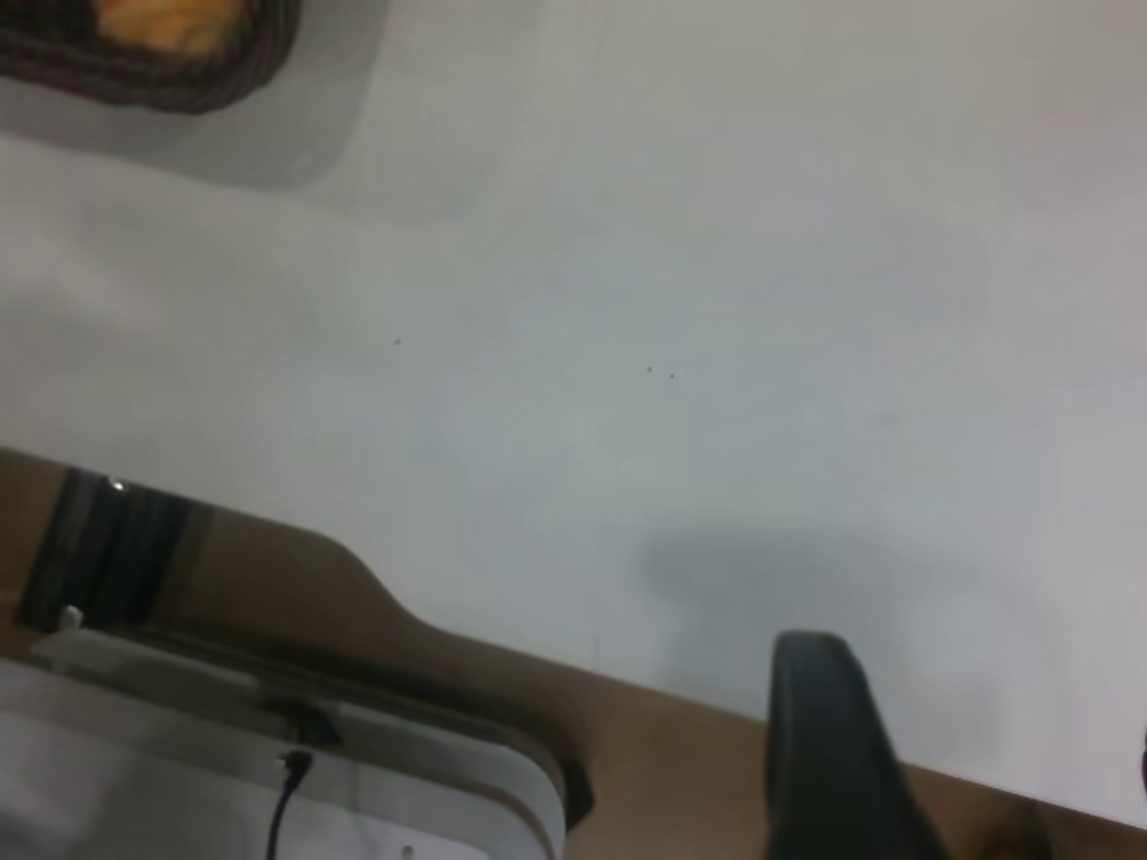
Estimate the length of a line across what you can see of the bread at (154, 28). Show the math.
Actual span ≈ 5.0 cm
Edge pixels: (97, 28), (235, 28)
Apparent span = 235 - 97 = 138 px
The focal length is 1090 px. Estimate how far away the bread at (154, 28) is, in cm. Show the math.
Distance from the camera = focal length × actual span / apparent span = 1090 × 5.0 / 138 = 39.5 cm
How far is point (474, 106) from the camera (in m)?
0.467
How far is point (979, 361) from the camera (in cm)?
44.9
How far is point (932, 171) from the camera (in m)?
0.456
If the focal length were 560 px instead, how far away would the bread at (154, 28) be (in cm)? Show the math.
Distance from the camera = focal length × actual span / apparent span = 560 × 5.0 / 138 = 20.3 cm
